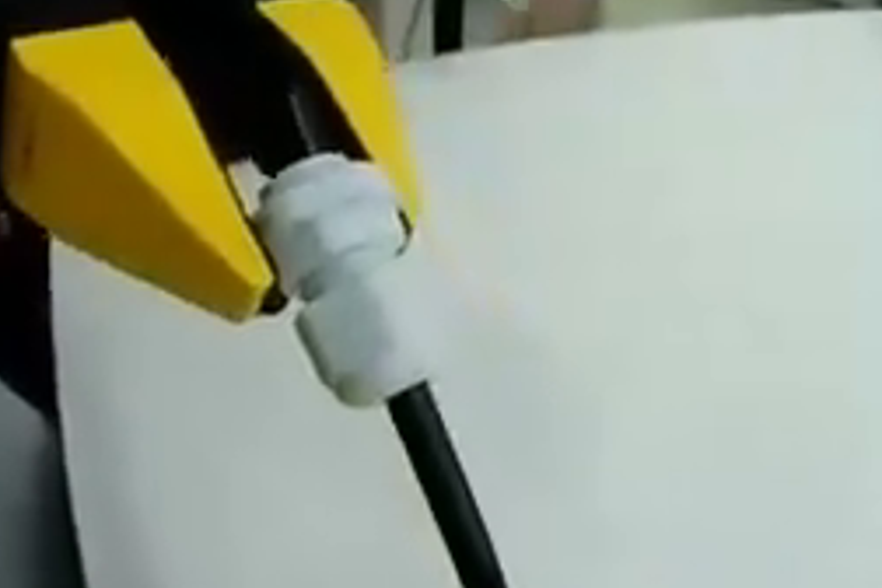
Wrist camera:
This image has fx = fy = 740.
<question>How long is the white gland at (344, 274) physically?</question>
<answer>3.2 cm</answer>
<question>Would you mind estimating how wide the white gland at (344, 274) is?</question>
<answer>1.5 cm</answer>
